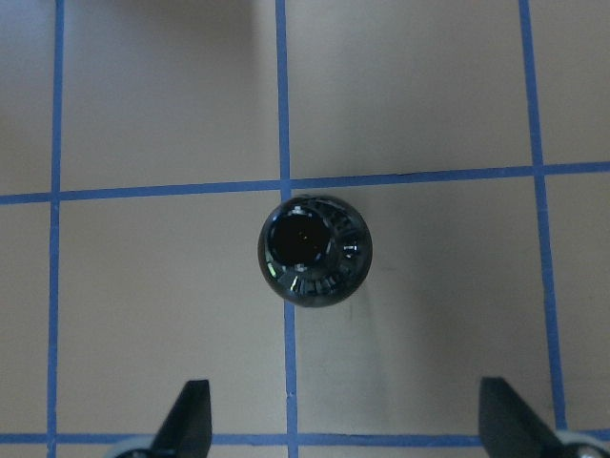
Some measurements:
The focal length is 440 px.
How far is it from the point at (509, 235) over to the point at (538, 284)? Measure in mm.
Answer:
Estimated: 52 millimetres.
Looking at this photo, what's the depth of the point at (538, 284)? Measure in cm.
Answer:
Looks like 40.6 centimetres.
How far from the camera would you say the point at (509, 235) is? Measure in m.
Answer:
0.412 metres, roughly.
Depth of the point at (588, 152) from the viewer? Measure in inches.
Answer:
Estimated at 16.3 inches.
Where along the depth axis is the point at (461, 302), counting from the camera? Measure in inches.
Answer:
About 16.1 inches from the camera.
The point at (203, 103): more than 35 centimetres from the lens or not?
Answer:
yes
